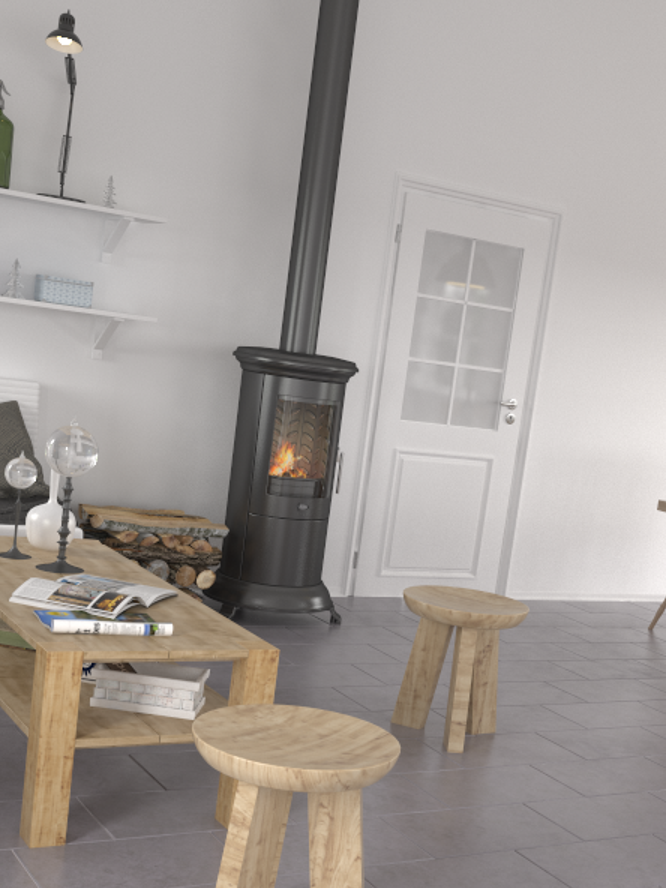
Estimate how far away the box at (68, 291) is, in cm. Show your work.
Edge pixels: (36, 287), (92, 295)
Actual size ≈ 23.8 cm
Size in the image = sqrt((92 - 36)^2 + (295 - 287)^2) = 57 px
Focal length ≈ 1330 px
Distance from the camera = focal length * actual size / size in the image = 1330 * 23.8 / 57 = 555.3 cm
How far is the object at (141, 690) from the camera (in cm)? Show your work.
Edge pixels: (88, 672), (208, 678)
Actual size ≈ 31.7 cm
Size in the image = sqrt((208 - 88)^2 + (678 - 672)^2) = 120 px
Distance from the camera = focal length * actual size / size in the image = 1330 * 31.7 / 120 = 351.3 cm
